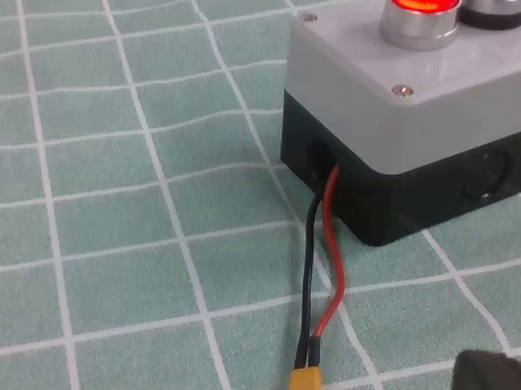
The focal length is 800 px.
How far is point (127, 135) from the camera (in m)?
0.366
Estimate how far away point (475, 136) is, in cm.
29.4
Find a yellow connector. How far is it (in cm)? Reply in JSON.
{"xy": [307, 380], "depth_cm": 25.3}
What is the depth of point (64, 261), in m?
0.307
